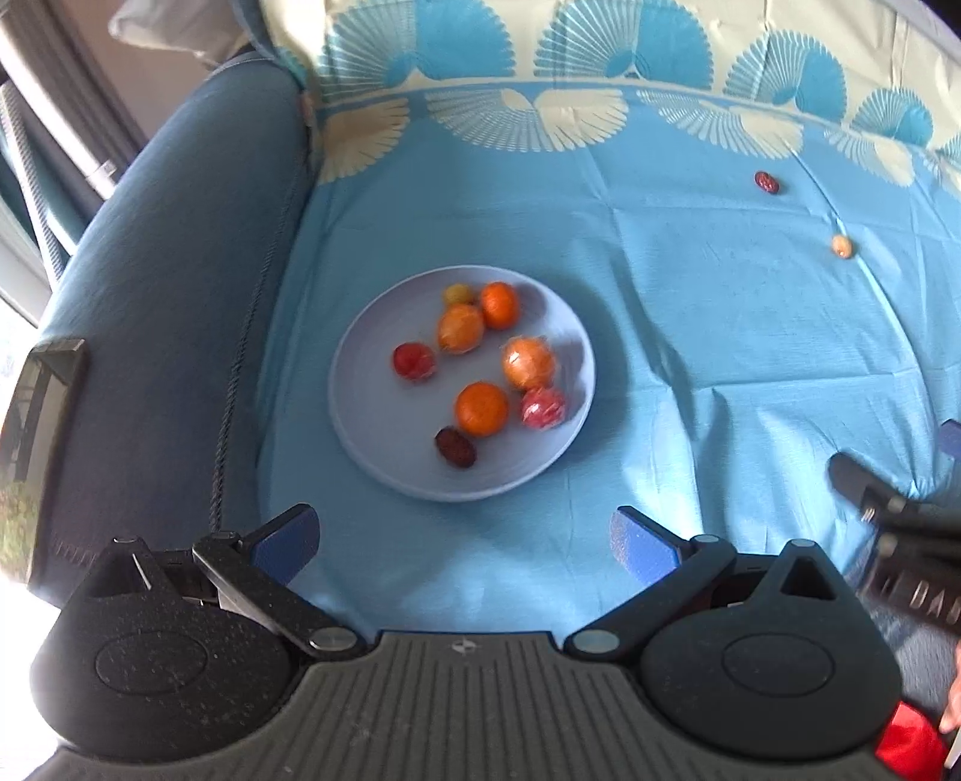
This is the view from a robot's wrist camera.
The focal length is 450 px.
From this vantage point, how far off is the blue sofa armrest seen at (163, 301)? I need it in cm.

Roughly 26.4 cm.

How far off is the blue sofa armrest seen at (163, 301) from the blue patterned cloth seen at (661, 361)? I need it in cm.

approx 37.9 cm

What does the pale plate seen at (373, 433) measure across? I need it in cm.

Best guess: 19.7 cm.

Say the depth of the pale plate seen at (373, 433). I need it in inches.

It's about 12.5 in away.

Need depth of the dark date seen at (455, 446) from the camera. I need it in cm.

It's 30.0 cm away.

